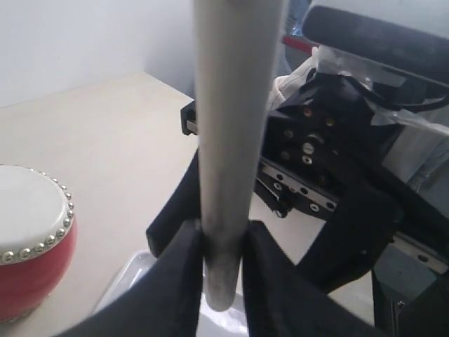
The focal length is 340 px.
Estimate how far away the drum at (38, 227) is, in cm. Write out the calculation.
Physical span ~ 12.7 cm
Endpoints: (38, 172), (38, 304)
Apparent span = 304 - 172 = 132 px
Distance from the camera = focal length * physical span / apparent span = 340 * 12.7 / 132 = 32.7 cm
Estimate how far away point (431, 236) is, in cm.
15.9
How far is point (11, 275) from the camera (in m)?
0.29
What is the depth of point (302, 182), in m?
0.19
